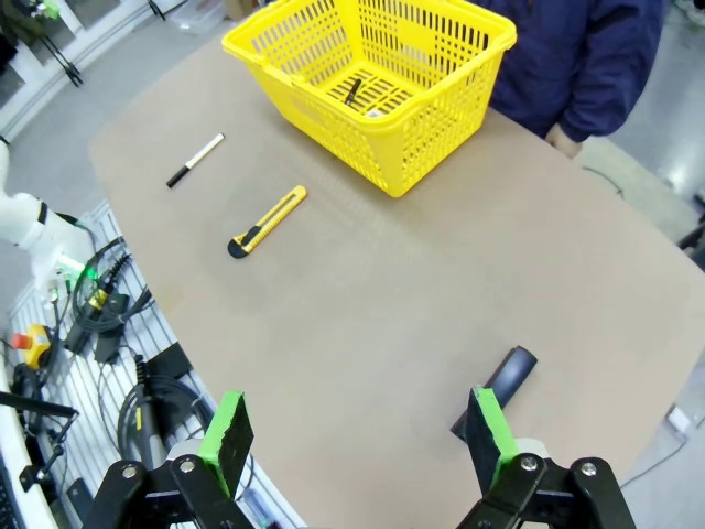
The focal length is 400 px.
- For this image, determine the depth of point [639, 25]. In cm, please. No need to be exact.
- around 42 cm
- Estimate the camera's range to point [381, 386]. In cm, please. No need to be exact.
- around 45 cm
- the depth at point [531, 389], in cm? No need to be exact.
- around 42 cm
